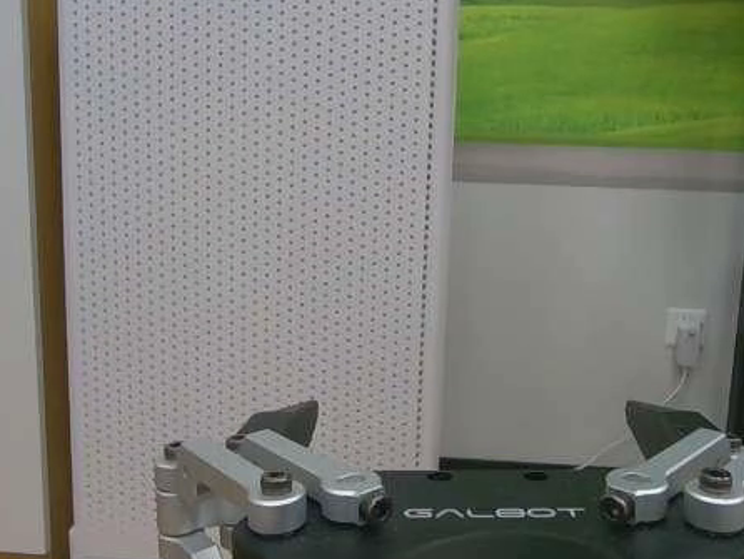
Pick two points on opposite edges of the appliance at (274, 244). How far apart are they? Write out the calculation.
True size ≈ 54.8 cm
Edge pixels: (66, 241), (448, 248)
Apparent size = √((448 − 66)² + (248 − 241)²) = 382 px
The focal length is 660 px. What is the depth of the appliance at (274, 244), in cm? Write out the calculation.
Distance from the camera = focal length × true size ÷ apparent size = 660 × 54.8 ÷ 382 = 94.7 cm
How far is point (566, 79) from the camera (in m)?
1.368
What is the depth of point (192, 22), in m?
0.880
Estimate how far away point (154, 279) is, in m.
0.935
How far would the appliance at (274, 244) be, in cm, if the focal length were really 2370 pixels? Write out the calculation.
Distance from the camera = focal length × true size ÷ apparent size = 2370 × 54.8 ÷ 382 = 340.0 cm
